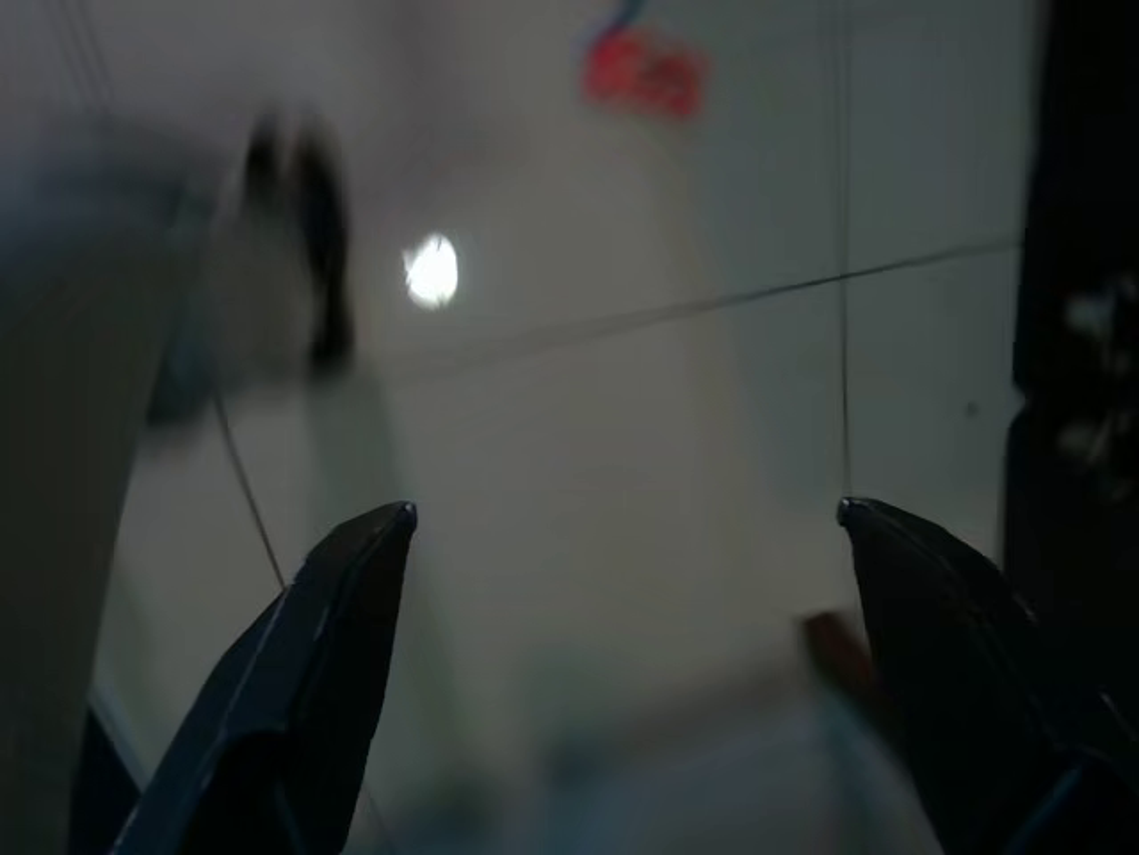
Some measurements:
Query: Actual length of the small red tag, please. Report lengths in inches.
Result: Roughly 3.8 inches.
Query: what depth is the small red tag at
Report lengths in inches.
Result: Roughly 23.5 inches.
